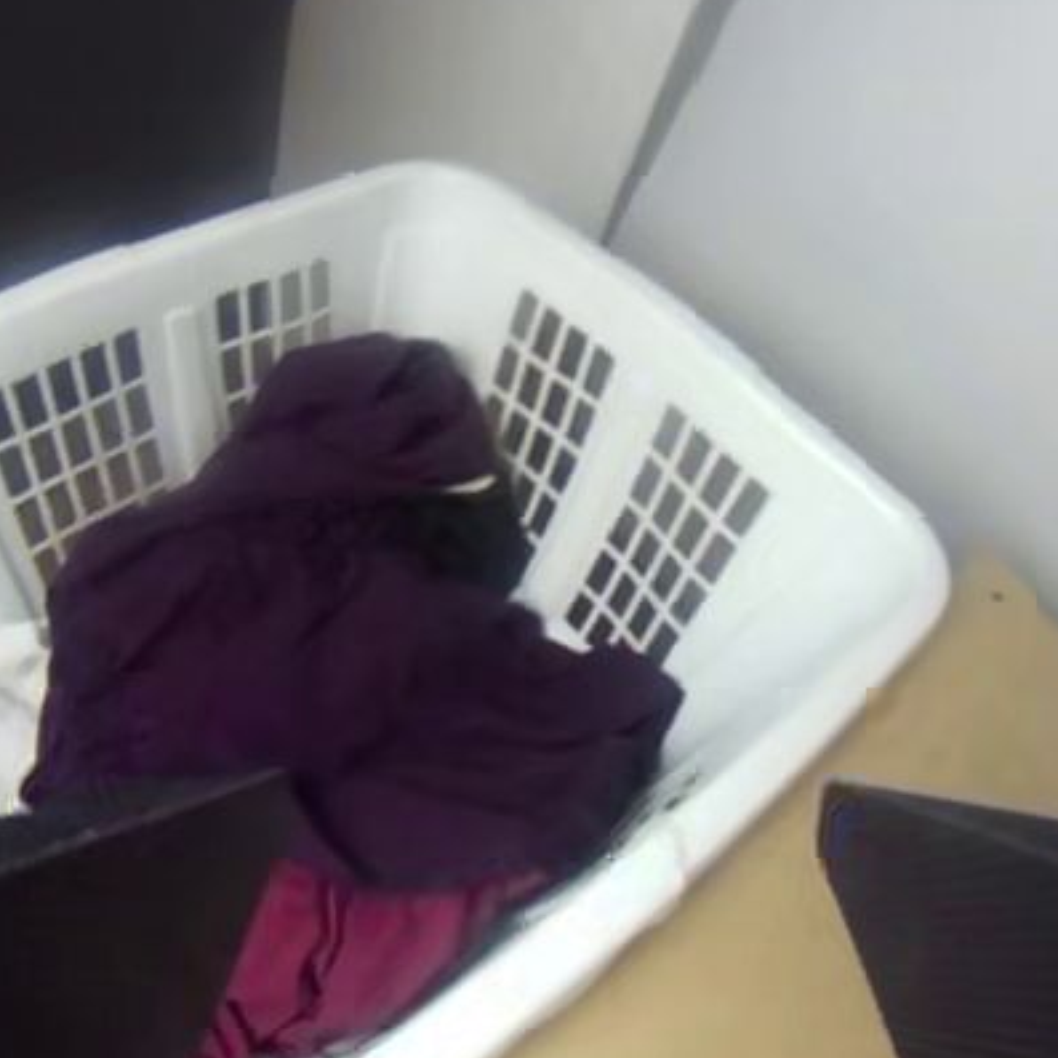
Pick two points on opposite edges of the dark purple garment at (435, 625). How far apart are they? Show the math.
Real size: about 36.0 cm
Edges: (89, 535), (675, 688)
Apparent size = sqrt((675 - 89)^2 + (688 - 535)^2) = 606 px
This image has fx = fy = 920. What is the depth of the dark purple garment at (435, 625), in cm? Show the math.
Depth = focal length * real size / apparent size = 920 * 36.0 / 606 = 54.7 cm
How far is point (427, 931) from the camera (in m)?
0.403
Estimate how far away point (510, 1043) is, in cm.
27.0
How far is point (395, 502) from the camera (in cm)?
56.2
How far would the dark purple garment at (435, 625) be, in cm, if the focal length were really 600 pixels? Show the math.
Depth = focal length * real size / apparent size = 600 * 36.0 / 606 = 35.6 cm
